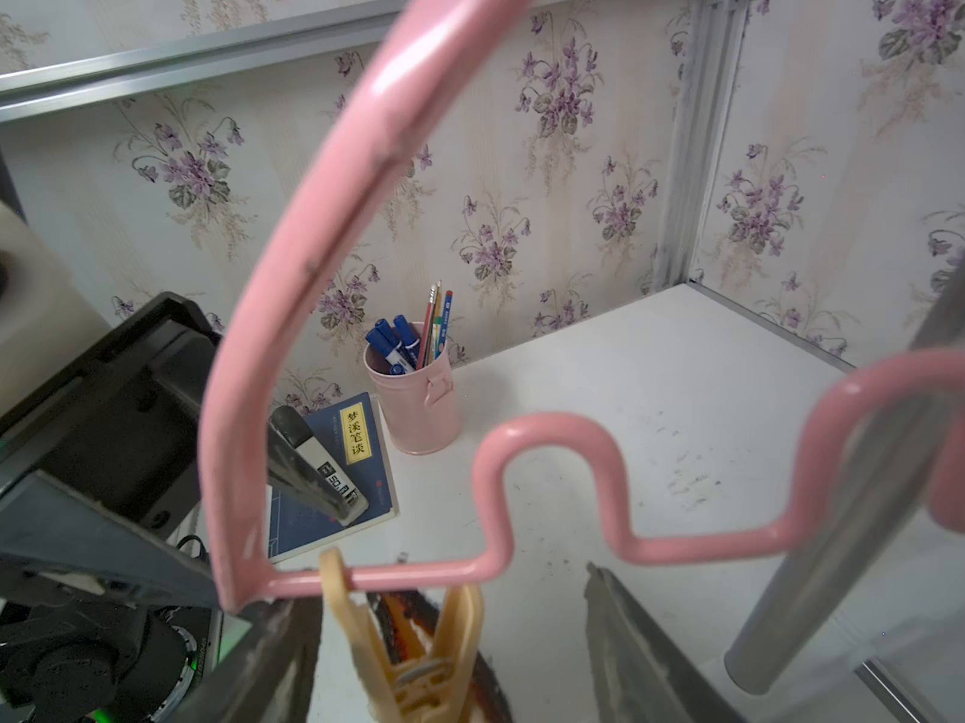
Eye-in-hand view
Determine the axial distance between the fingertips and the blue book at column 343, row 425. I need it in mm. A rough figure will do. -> 369
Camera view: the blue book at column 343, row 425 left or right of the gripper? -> left
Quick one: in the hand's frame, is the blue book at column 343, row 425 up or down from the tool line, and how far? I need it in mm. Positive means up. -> -217
